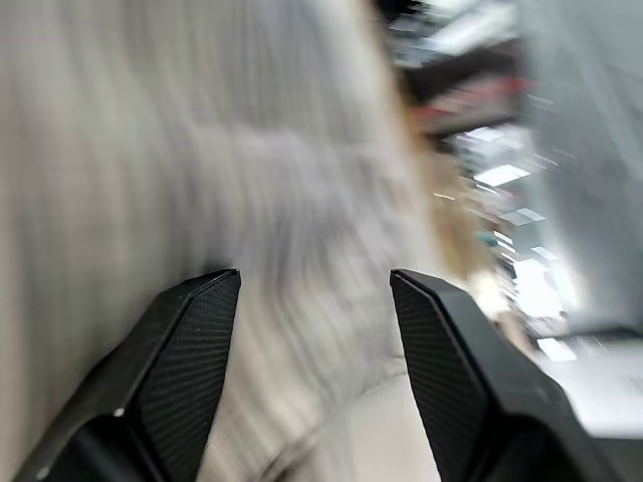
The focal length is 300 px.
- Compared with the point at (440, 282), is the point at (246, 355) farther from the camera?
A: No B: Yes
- B: Yes
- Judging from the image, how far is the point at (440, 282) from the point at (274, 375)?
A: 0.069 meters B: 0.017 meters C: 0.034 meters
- A: 0.069 meters
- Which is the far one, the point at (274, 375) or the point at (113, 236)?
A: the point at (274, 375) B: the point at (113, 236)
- A: the point at (274, 375)
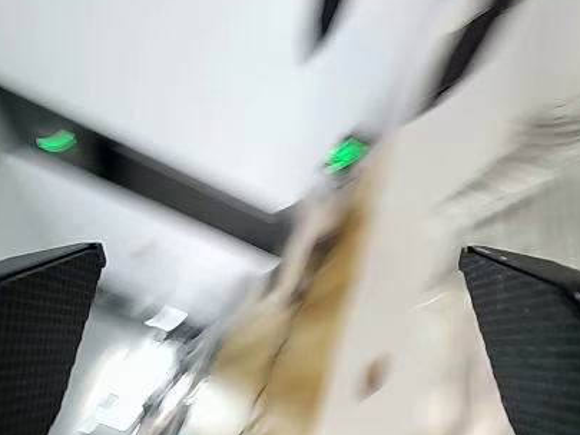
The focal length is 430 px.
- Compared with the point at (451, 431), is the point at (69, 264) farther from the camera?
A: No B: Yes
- A: No
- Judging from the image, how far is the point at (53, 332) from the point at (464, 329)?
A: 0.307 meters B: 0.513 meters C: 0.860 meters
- A: 0.307 meters
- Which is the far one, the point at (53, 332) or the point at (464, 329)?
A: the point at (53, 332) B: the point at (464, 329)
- B: the point at (464, 329)
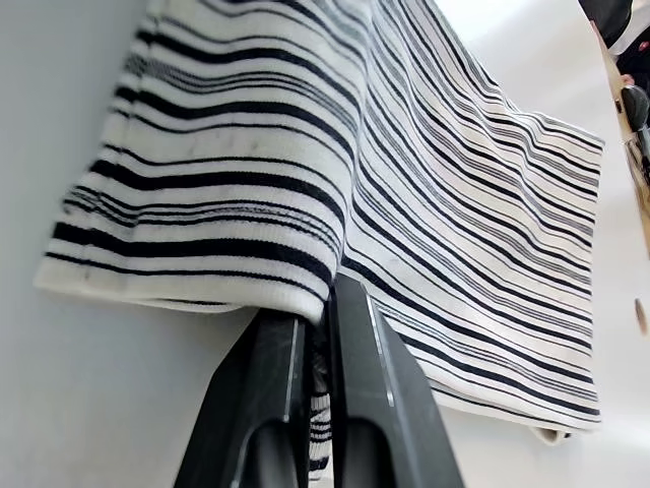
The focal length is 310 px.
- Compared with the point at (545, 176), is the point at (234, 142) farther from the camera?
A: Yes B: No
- B: No
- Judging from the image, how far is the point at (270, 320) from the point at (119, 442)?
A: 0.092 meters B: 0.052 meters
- B: 0.052 meters
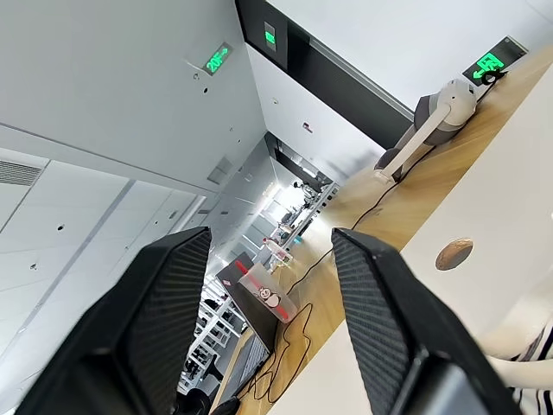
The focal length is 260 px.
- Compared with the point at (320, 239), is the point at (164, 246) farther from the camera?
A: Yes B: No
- B: No
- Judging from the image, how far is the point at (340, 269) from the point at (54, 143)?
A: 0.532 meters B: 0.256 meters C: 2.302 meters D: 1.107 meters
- C: 2.302 meters
